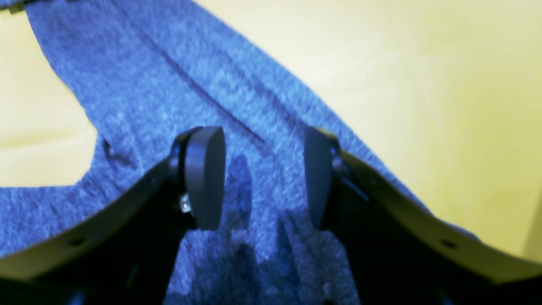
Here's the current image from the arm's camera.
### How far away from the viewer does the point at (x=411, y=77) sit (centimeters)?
16.1 cm.

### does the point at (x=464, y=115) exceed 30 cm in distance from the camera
No.

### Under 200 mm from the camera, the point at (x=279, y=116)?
Yes.

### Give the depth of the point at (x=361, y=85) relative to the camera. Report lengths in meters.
0.162 m.

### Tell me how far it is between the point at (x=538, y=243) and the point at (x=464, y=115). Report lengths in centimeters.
8.8 cm.

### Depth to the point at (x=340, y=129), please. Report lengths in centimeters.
15.4 cm.

